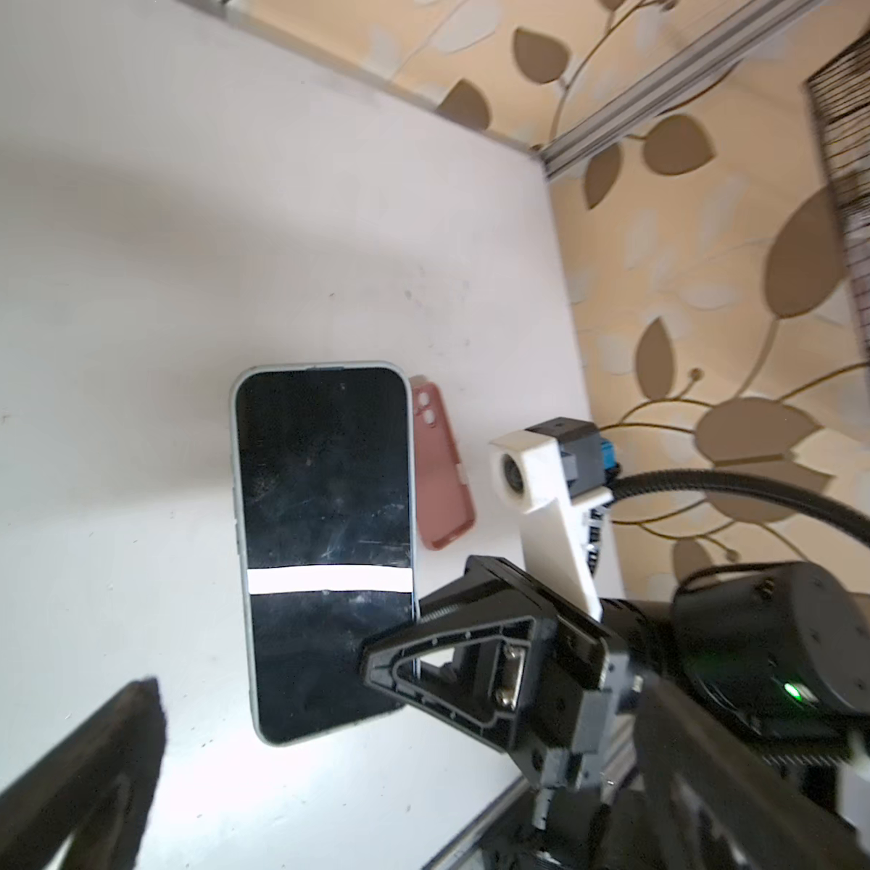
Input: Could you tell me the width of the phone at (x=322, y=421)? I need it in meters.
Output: 0.075 meters.
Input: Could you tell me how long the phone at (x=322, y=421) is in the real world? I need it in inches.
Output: 5.9 inches.
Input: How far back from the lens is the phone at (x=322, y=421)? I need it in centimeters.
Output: 20.2 centimeters.
